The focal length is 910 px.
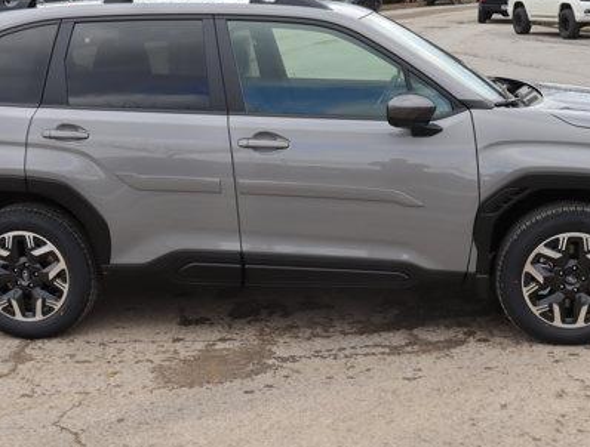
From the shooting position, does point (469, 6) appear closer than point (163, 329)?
No

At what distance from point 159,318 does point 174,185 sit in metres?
0.93

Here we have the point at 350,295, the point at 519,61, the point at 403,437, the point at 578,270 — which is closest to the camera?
the point at 403,437

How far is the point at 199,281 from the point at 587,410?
75.7 inches

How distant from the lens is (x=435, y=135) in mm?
4251

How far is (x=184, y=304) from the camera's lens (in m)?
5.21

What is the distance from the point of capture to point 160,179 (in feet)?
14.4

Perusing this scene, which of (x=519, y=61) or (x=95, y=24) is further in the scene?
(x=519, y=61)

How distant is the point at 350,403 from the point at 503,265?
1027 mm

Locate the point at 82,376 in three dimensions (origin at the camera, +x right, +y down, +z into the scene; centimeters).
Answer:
(-99, 71, 428)

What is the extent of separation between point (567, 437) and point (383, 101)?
5.73 ft

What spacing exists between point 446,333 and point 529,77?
1211 cm

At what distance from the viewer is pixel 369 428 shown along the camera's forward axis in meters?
3.70

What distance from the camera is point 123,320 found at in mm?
4981

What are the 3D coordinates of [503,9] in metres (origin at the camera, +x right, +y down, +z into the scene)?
(7.49, -7.70, 32.15)

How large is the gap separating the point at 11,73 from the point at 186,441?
2.14 m

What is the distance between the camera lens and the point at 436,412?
3.82 meters

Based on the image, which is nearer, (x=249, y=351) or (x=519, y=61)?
(x=249, y=351)

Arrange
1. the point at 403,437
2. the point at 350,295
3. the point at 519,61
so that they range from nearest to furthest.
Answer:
the point at 403,437 → the point at 350,295 → the point at 519,61

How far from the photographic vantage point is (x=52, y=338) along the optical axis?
4.71m

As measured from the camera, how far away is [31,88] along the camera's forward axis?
180 inches

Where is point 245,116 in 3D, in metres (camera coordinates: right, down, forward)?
(-0.24, -0.52, 4.39)

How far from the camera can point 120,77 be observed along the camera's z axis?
4538 millimetres
